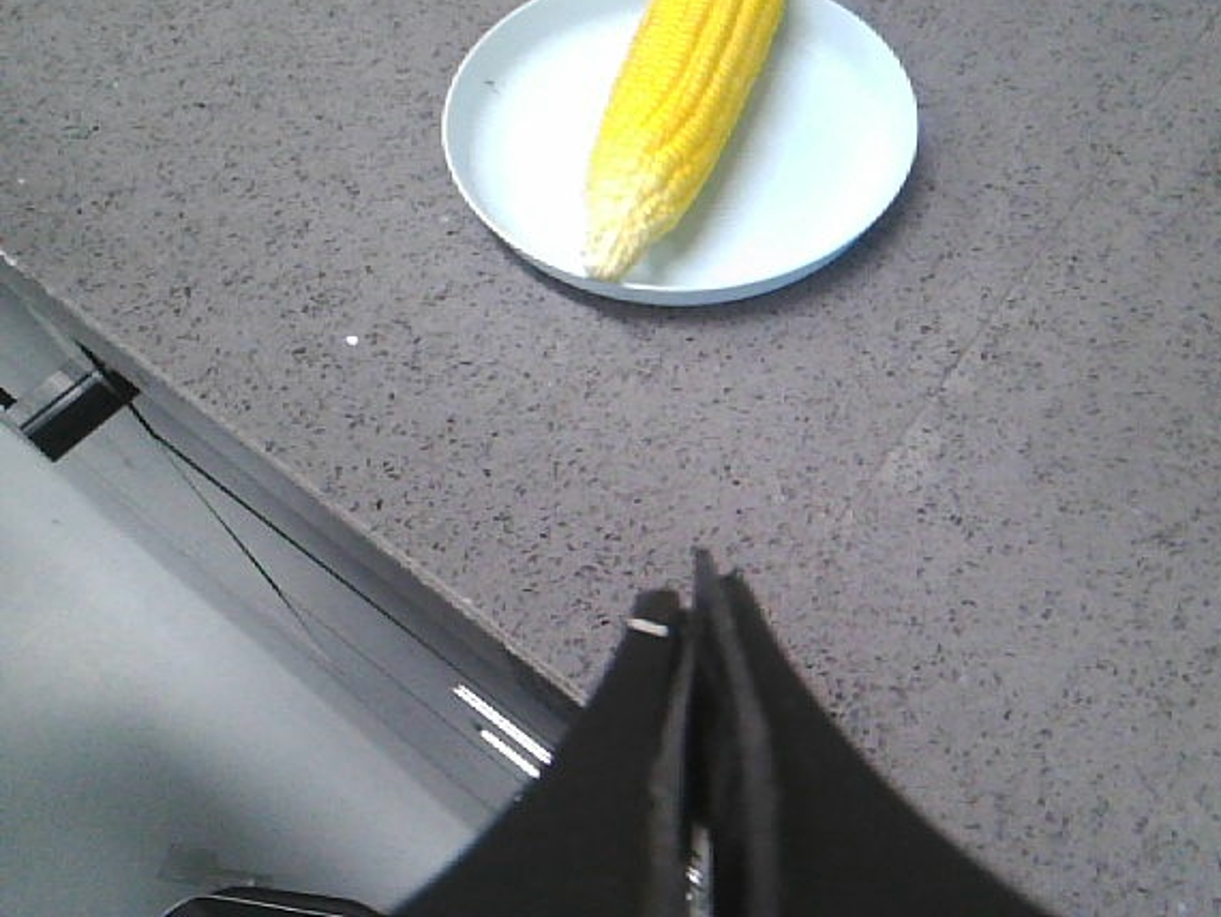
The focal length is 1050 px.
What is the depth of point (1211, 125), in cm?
43.4
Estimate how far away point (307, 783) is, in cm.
97.4
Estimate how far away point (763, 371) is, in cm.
36.6
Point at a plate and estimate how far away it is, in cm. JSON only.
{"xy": [817, 157], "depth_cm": 42.0}
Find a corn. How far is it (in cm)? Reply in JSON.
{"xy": [701, 43], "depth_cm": 39.0}
